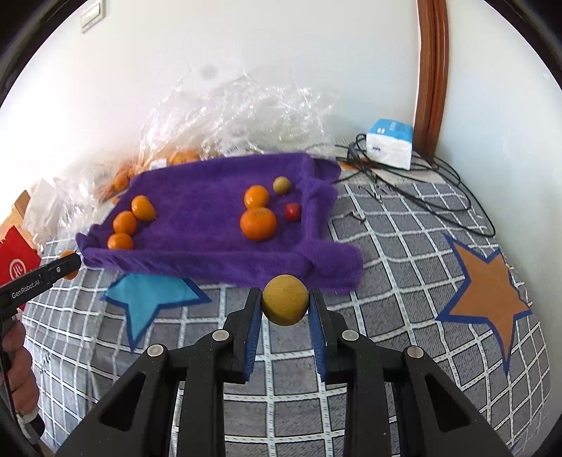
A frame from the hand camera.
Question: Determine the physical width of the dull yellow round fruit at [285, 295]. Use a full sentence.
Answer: The estimated width of the dull yellow round fruit at [285, 295] is 23 millimeters.

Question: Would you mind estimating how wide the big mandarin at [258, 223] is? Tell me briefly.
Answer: The big mandarin at [258, 223] is approximately 42 millimeters in width.

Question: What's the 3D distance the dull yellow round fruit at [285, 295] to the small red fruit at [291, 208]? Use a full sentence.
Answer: A straight line from the dull yellow round fruit at [285, 295] to the small red fruit at [291, 208] would be 168 millimeters long.

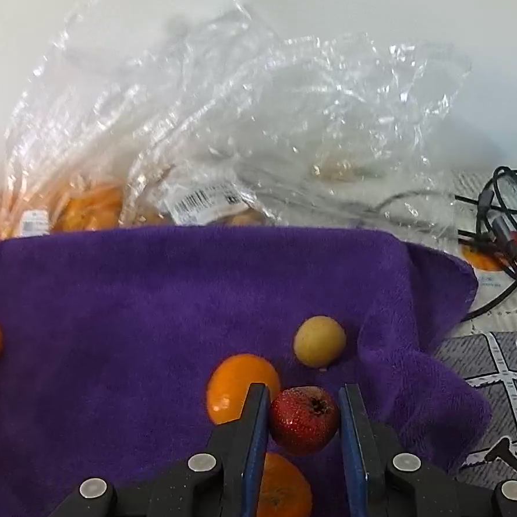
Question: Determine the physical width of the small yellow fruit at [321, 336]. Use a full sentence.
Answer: The estimated width of the small yellow fruit at [321, 336] is 23 millimeters.

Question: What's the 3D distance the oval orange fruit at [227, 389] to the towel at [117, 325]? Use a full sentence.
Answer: A straight line from the oval orange fruit at [227, 389] to the towel at [117, 325] would be 107 millimeters long.

